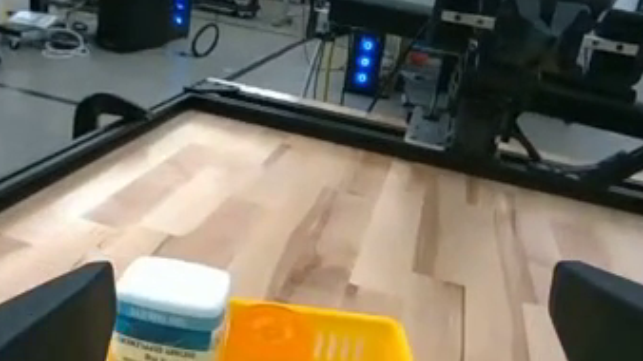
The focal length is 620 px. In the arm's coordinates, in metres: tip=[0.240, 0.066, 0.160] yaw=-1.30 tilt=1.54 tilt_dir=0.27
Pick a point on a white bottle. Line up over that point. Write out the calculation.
White bottle: pixel (172, 293)
Spot straight below the gripper: below the image
Error right in the image ≈ -0.045 m
Error up in the image ≈ 0.128 m
Image right, in the arm's axes = (cos(yaw), sin(yaw)) = (cos(-1.30), sin(-1.30)) = (0.267, -0.964)
Image up, in the arm's axes = (-sin(yaw), cos(yaw)) = (0.964, 0.267)
Move = error right × image right + error up × image up = -0.045 × (0.267, -0.964) + 0.128 × (0.964, 0.267) = (0.111, 0.078) m
Goal = tip + move = (0.240, 0.066) + (0.111, 0.078) = (0.351, 0.144) m
Distance to move = √(0.111² + 0.078²) = 0.136 m
Already lined up (within 0.02 m)? 0.136 ≥ 0.02, so no
